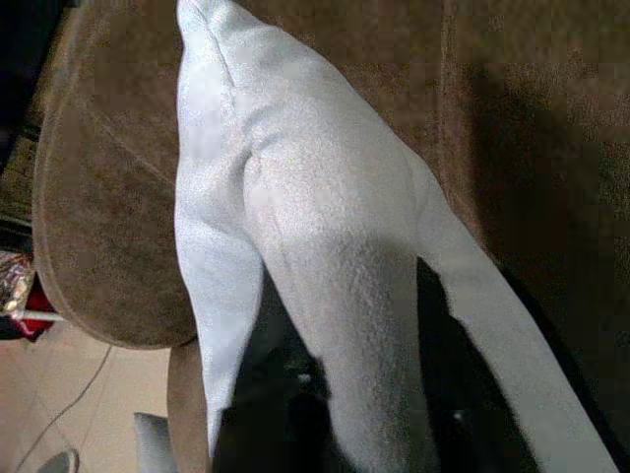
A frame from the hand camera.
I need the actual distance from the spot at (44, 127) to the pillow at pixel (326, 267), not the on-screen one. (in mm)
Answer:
573
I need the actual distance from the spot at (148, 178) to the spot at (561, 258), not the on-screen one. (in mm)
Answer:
451
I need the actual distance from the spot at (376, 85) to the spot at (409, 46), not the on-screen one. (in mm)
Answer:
40
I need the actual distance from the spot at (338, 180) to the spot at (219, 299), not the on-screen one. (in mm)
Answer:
66
